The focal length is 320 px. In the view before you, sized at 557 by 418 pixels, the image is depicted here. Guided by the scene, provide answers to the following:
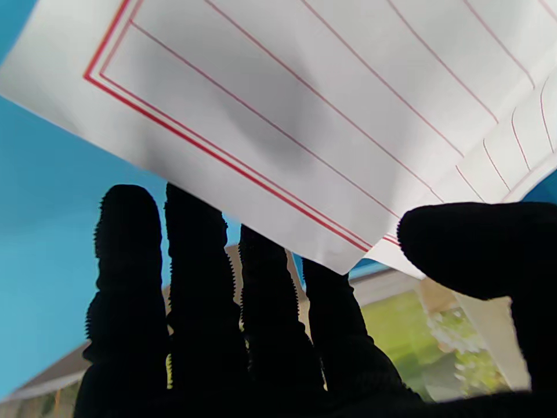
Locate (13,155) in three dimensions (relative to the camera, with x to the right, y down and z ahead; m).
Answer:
(-0.109, -0.022, 0.125)

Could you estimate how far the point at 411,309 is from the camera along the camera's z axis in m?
0.487

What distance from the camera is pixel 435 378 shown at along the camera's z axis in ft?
1.434

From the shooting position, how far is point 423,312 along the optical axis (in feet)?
1.576

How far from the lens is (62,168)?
137 mm

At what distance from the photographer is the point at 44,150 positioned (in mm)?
128

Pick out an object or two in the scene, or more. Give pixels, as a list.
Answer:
- documents (294,86)

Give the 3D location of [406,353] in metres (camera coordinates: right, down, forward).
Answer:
(0.182, 0.205, 0.460)

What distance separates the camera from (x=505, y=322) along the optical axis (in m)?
0.447

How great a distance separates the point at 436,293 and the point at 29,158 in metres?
0.519

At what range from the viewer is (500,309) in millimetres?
456

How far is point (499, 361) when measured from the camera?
16.81 inches
